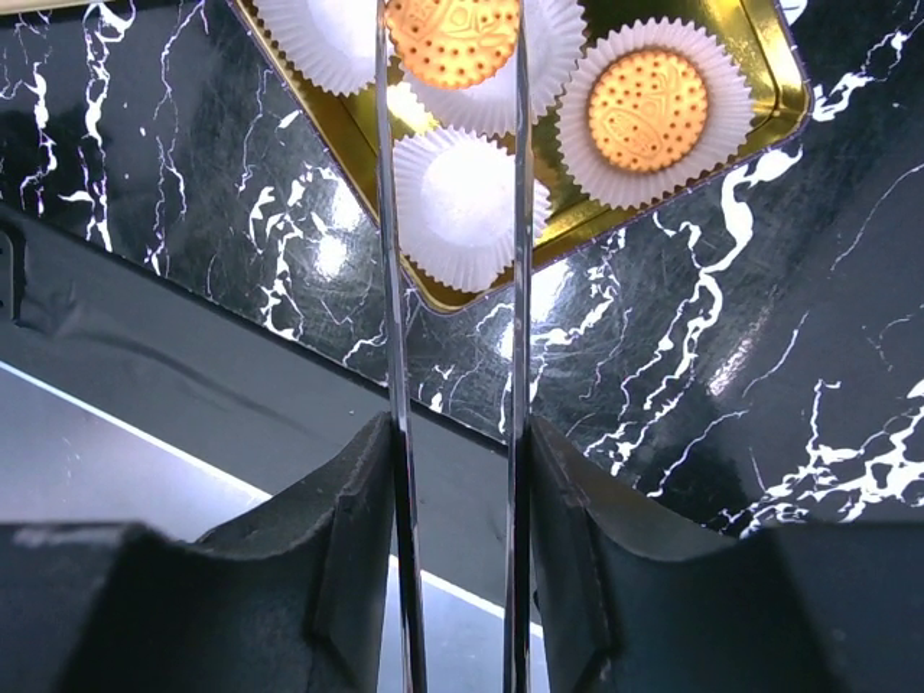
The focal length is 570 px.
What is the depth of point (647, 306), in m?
0.291
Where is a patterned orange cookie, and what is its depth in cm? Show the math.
Pixel: (648, 110)
Opposite edges: (621, 57), (674, 163)
Size in the image = √((674 − 621)² + (163 − 57)²) = 119 px
Physical size ≈ 4.7 cm
Depth = focal length × physical size ÷ size in the image = 570 × 4.7 ÷ 119 = 22.5 cm
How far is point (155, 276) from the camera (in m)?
0.349
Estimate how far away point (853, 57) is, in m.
0.229
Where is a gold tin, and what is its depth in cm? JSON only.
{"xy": [571, 220], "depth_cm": 25.1}
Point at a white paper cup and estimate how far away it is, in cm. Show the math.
Pixel: (462, 202)
Opposite edges: (454, 129), (454, 288)
Size in the image = 288 − 129 = 159 px
Physical size ≈ 7.1 cm
Depth = focal length × physical size ÷ size in the image = 570 × 7.1 ÷ 159 = 25.5 cm
